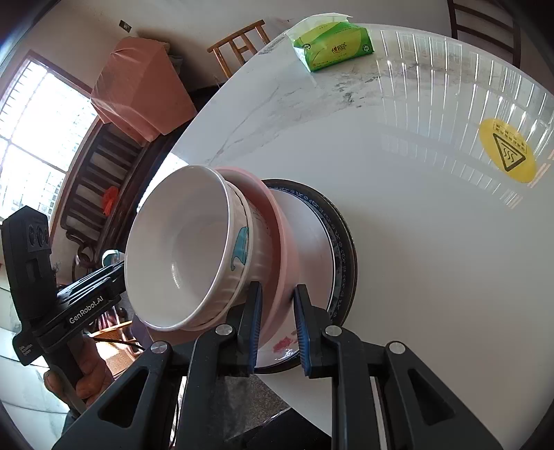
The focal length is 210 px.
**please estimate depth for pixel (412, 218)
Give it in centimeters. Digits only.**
17.0

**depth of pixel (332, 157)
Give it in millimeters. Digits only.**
229

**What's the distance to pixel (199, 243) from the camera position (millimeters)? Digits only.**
162

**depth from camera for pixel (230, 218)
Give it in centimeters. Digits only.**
10.8

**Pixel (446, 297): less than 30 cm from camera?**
Yes

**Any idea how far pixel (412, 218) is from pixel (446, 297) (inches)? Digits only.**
3.1

